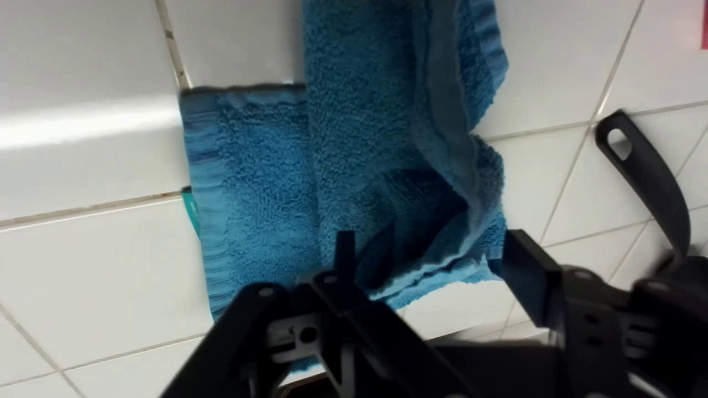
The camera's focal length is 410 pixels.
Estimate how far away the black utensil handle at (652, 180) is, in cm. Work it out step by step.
Real span ≈ 2.6 cm
Opposite edges: (636, 193), (669, 168)
Span in pixels = √((669 − 636)² + (193 − 168)²) = 41 px
Distance = focal length × real span / span in pixels = 410 × 2.6 / 41 = 26.0 cm
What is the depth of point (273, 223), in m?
0.209
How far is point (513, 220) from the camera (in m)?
0.282
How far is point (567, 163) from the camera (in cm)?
26.0
